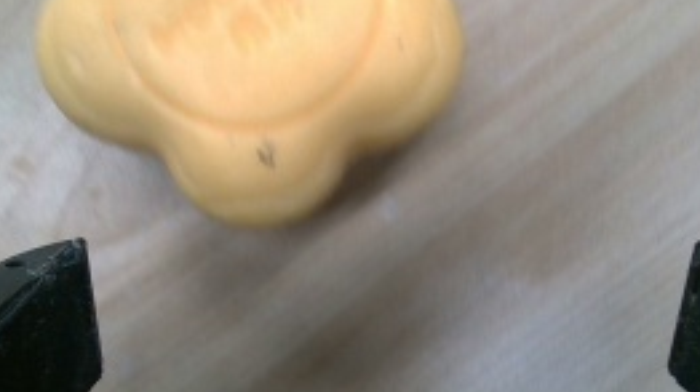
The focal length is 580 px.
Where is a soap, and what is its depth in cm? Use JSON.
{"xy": [249, 52], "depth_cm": 8.1}
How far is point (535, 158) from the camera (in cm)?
11.4
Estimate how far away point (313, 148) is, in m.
0.09
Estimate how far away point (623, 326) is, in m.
0.12
